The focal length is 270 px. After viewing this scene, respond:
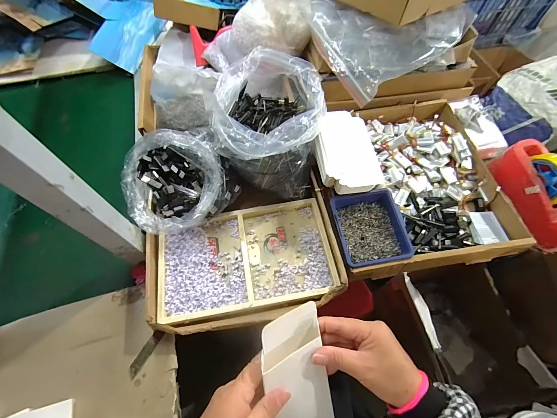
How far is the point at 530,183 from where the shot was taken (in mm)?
524

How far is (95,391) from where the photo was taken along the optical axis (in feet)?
1.48

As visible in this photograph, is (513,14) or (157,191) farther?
(513,14)

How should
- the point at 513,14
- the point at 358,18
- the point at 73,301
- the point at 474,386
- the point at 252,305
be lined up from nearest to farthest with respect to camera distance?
the point at 252,305 < the point at 73,301 < the point at 358,18 < the point at 474,386 < the point at 513,14

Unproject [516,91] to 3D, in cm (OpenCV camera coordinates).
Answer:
(94.4, -46.7, 110.5)

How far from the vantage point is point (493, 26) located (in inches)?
67.10

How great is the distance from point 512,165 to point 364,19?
1.394 feet

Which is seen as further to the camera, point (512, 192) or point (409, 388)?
point (512, 192)

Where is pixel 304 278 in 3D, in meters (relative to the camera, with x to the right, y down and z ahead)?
(0.049, 0.131, 0.519)

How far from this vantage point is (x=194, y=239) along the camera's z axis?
1.816ft

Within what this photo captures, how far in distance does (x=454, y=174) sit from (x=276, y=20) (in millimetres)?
520

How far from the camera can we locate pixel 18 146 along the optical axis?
272 mm

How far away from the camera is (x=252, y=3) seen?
658 mm

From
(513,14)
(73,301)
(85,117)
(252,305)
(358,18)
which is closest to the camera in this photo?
(252,305)

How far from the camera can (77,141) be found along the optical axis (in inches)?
28.55

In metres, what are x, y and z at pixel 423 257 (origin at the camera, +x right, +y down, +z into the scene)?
(0.258, 0.086, 0.490)

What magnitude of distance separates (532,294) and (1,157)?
1254 mm

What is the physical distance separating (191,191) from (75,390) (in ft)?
1.29

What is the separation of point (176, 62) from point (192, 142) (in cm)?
46.7

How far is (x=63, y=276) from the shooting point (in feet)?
1.84

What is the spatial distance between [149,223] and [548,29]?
2.25 meters

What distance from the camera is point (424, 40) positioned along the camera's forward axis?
592mm

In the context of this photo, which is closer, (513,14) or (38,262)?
(38,262)
